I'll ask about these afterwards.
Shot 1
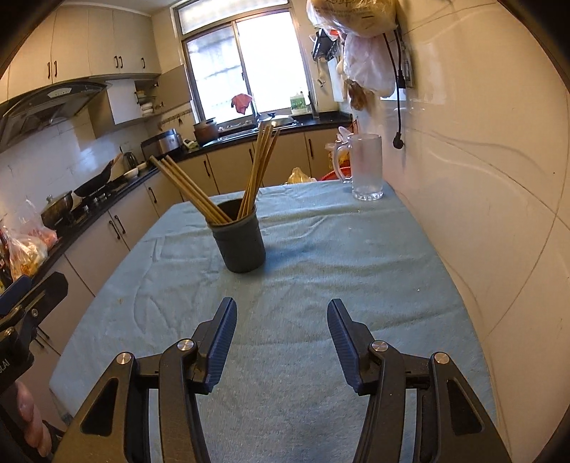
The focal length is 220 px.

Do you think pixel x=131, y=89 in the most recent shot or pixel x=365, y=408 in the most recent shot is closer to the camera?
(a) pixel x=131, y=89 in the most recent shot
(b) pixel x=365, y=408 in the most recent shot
(b)

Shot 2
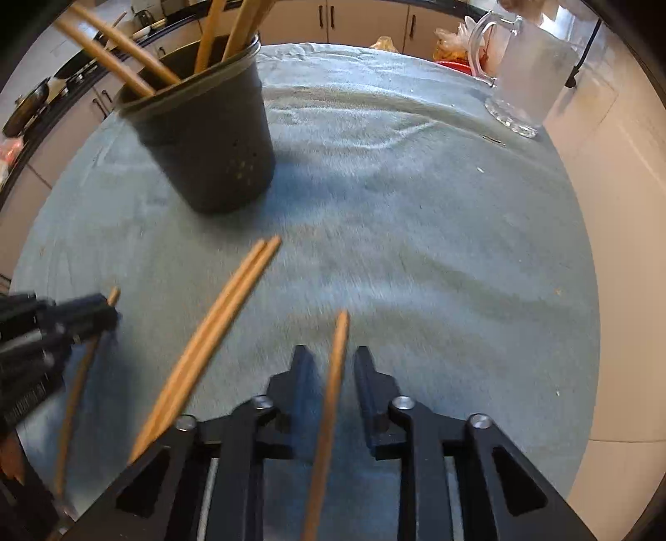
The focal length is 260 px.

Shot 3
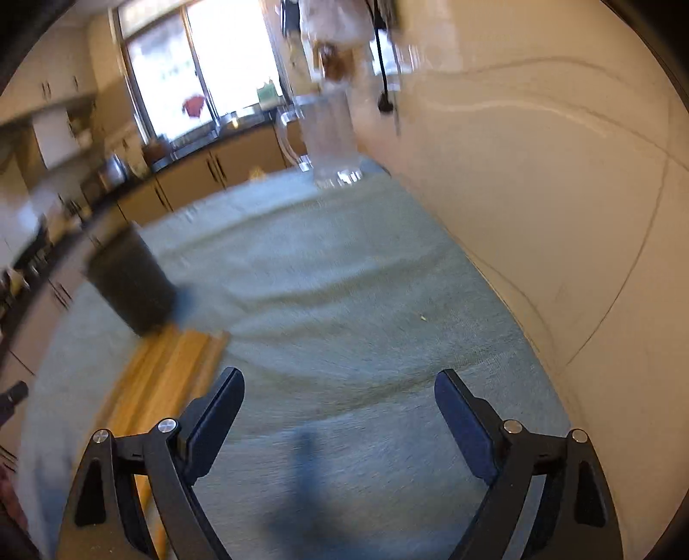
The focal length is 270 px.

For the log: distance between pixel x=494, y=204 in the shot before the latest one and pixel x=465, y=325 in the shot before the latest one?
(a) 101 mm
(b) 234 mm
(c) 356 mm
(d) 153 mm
(a)

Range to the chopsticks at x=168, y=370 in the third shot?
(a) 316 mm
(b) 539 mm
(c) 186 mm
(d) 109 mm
(c)

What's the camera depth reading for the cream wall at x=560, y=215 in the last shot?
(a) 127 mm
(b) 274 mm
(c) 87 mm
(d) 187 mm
(d)

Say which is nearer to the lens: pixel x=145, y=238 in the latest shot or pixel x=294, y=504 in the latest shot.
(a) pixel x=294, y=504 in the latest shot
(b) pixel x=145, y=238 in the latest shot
(a)

